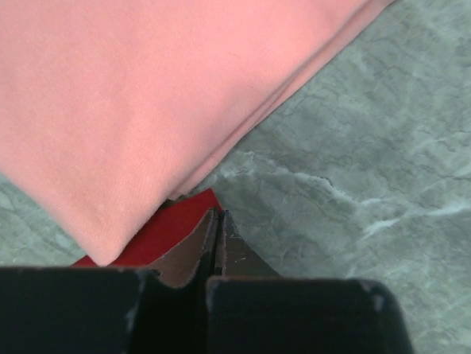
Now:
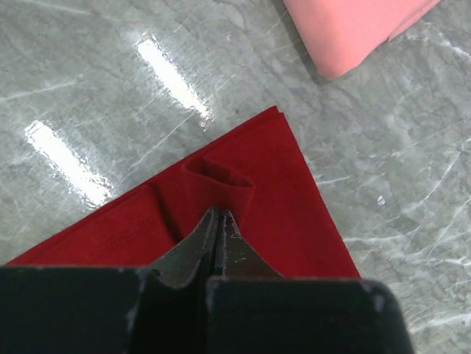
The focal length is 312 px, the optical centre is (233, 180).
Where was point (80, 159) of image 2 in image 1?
out of view
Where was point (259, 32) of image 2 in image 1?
[31, 209]
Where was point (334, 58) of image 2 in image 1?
[89, 251]
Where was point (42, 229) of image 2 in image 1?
out of view
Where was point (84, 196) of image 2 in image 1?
out of view
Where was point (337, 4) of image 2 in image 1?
[63, 198]
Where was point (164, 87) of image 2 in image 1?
out of view
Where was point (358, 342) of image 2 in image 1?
on the gripper
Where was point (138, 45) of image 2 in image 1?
out of view
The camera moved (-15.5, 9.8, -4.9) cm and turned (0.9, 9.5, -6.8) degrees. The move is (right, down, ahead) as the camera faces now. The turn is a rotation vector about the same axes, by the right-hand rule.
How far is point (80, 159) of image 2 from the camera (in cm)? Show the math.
In image 1: out of view, so can't triangulate
Depth by eye ≈ 19.1 cm
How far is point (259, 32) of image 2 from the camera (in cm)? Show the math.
In image 1: (31, 209)
Lens distortion: small
Corrected for the turn = (31, 209) rotated by (-0.9, -9.5, 6.8) degrees = (-55, 187)
Shift in x = -55 - 259 = -314 px
Pixels from centre = -55 - 233 = -288 px
Depth = (focal length × move right - pixels from centre × move ahead) / shift = (312 × (-15.5) - (-288) × (-4.9)) / (-314) = (-4836 - 1411.2) / (-314) = -6247.2 / (-314) = 19.9 cm
